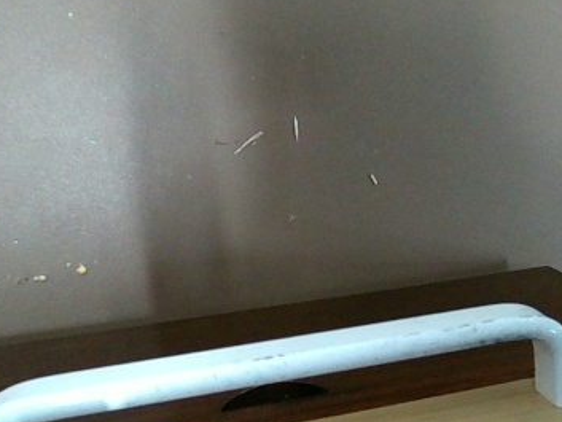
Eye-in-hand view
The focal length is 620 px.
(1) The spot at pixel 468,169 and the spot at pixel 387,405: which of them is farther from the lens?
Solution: the spot at pixel 468,169
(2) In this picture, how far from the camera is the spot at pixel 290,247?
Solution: 314mm
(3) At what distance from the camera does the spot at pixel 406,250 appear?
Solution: 324mm
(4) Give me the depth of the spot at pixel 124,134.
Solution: 292mm
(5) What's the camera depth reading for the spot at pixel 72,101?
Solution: 287mm
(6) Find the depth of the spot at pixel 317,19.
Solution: 297mm
